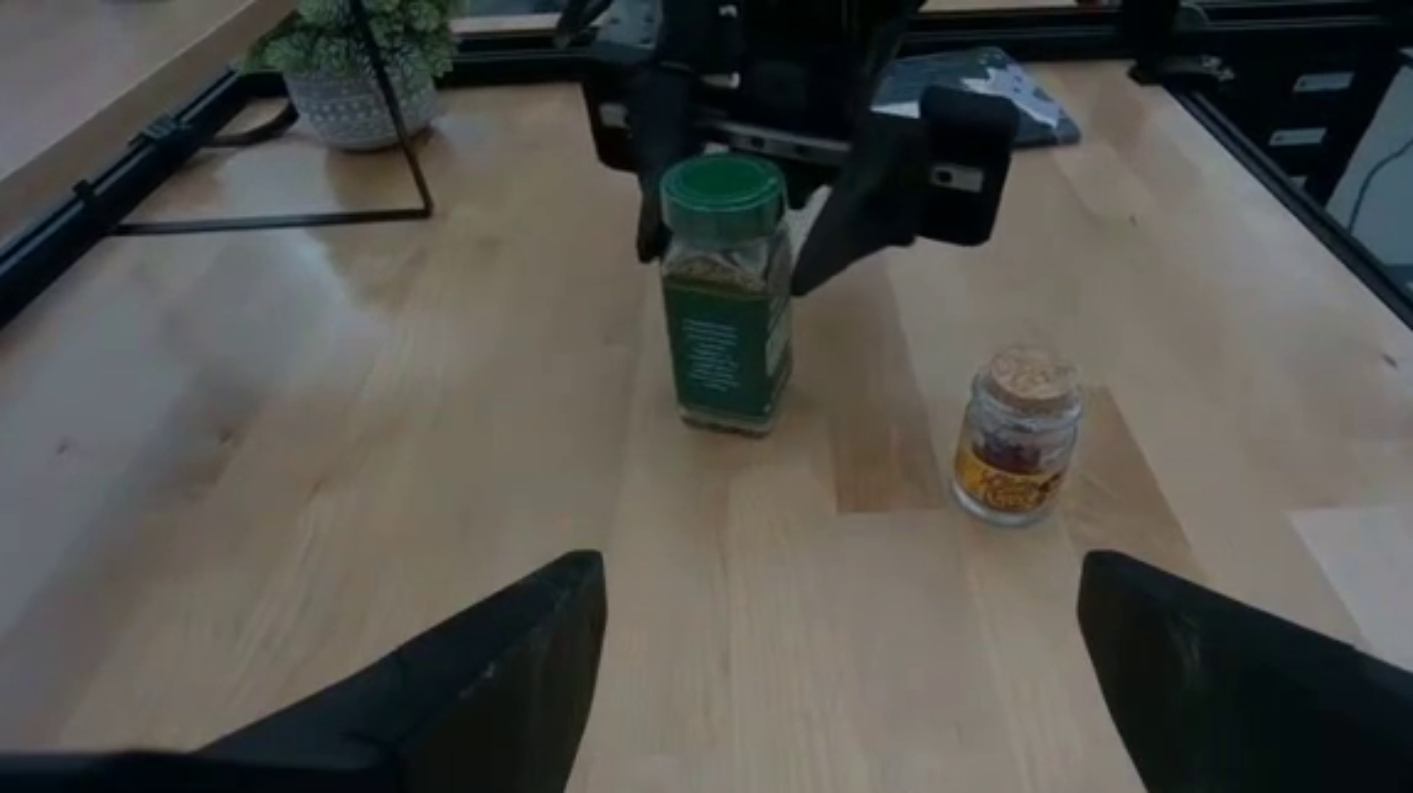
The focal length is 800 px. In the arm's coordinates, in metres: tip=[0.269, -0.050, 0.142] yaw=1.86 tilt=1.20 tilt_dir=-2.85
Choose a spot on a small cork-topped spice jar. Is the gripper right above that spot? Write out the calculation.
Small cork-topped spice jar: at (1022, 414)
Where the gripper would land: below the picture
Error right in the picture ≈ 0.073 m
Error up in the picture ≈ 0.140 m
Picture right, in the arm's axes = (cos(yaw), sin(yaw)) = (cos(1.86), sin(1.86)) = (-0.285, 0.958)
Picture up, in the arm's axes = (-sin(yaw), cos(yaw)) = (-0.958, -0.285)
Move = error right × picture right + error up × picture up = 0.073 × (-0.285, 0.958) + 0.140 × (-0.958, -0.285) = (-0.155, 0.030) m
New position = tip + move = (0.269, -0.050) + (-0.155, 0.030) = (0.114, -0.020) m
Distance to move = √((-0.155)² + 0.030²) = 0.158 m
Lined up (within 0.02 m)? 0.158 ≥ 0.02, so no
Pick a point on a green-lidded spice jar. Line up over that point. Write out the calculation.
Green-lidded spice jar: at (727, 259)
Where the gripper would land: below the picture
Error right in the picture ≈ -0.028 m
Error up in the picture ≈ 0.185 m
Picture right, in the arm's axes = (cos(yaw), sin(yaw)) = (cos(1.86), sin(1.86)) = (-0.285, 0.958)
Picture up, in the arm's axes = (-sin(yaw), cos(yaw)) = (-0.958, -0.285)
Move = error right × picture right + error up × picture up = -0.028 × (-0.285, 0.958) + 0.185 × (-0.958, -0.285) = (-0.169, -0.080) m
New position = tip + move = (0.269, -0.050) + (-0.169, -0.080) = (0.100, -0.130) m
Distance to move = √((-0.169)² + (-0.080)²) = 0.187 m
Lined up before moving (within 0.02 m)? 0.187 ≥ 0.02, so no
